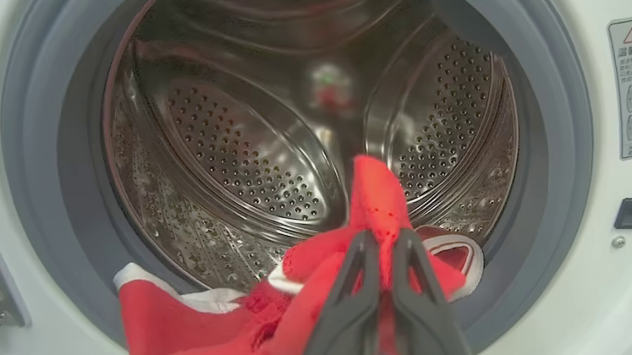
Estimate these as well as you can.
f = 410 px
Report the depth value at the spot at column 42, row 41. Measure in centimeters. Maybe 21.7 centimeters.
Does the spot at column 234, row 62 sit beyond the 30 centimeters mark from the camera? yes
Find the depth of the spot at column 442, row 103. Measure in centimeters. About 57.4 centimeters from the camera.
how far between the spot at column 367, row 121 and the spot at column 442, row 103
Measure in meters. Around 0.111 meters.
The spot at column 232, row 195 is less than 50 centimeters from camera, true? no
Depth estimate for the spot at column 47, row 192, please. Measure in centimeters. 25.1 centimeters from the camera.
